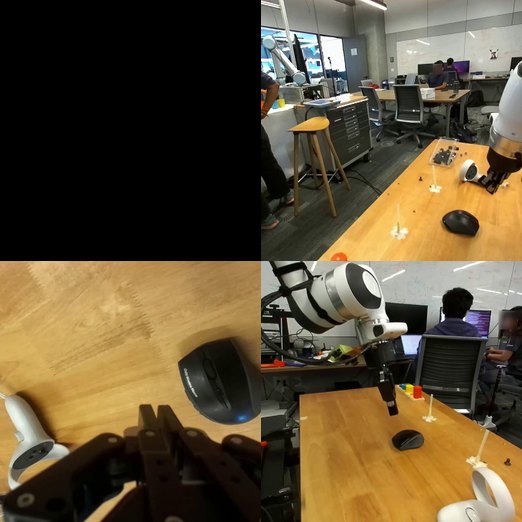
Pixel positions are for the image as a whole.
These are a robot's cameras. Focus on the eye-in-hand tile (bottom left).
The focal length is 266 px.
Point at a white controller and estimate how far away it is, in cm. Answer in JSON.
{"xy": [27, 423], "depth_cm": 35.6}
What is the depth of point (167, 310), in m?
0.251
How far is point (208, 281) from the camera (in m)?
0.229
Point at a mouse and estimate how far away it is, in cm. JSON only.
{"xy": [226, 382], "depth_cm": 24.4}
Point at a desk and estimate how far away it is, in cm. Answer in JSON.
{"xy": [89, 326], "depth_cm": 28.2}
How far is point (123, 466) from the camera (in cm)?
12.2
